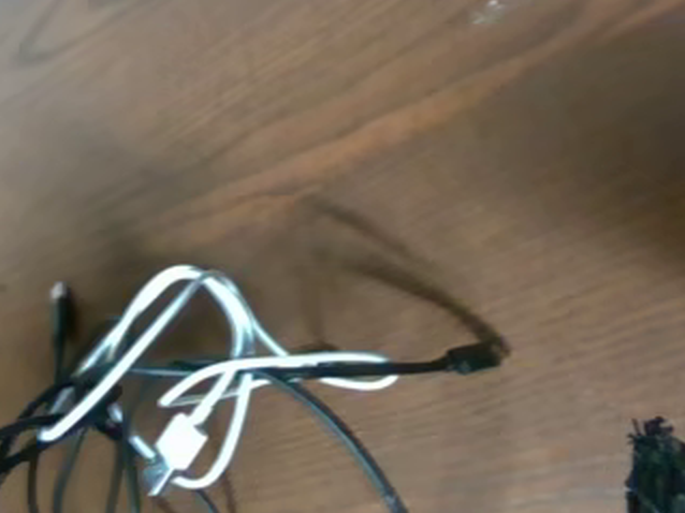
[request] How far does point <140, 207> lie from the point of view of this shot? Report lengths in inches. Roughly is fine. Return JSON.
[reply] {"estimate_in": 17}
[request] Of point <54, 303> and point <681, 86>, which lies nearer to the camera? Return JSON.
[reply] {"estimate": "point <681, 86>"}
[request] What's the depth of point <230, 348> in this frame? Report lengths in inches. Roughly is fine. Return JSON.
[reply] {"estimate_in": 14}
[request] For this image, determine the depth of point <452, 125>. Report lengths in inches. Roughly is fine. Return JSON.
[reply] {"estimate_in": 13}
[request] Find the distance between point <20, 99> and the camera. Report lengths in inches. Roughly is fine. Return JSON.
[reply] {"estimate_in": 21}
